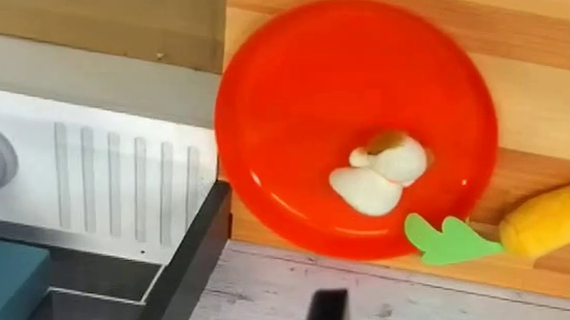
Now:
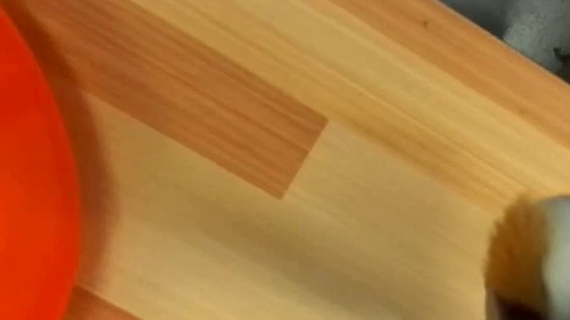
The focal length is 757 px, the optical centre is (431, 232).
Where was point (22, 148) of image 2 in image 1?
[453, 88]
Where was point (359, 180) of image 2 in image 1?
out of view
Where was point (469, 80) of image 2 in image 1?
out of view
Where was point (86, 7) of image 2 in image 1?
[466, 15]
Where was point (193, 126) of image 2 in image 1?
[526, 51]
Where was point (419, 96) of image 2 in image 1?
out of view
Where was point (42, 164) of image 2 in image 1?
[464, 93]
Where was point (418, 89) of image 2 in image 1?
out of view
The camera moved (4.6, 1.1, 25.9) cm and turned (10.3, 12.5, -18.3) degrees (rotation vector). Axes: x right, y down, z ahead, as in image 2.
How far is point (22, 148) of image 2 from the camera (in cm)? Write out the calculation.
Match in image 1: (453, 88)
Lens distortion: small
With the camera's turn undone = (453, 88) rotated by (-10.3, -12.5, 18.3) degrees = (312, 211)
Disparity in x = 312 − 22 = 290 px
Pixels from centre = 312 − 431 = -119 px
Depth = (focal length × move right − pixels from centre × move ahead) ÷ disparity = (757 × 4.6 − (-119) × 25.9) ÷ 290 = (3482.2 − (-3082.1)) ÷ 290 = 6564.3 ÷ 290 = 22.6 cm
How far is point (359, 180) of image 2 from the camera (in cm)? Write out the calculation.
Match in image 1: out of view, so can't triangulate
Depth by eye ≈ 23.1 cm
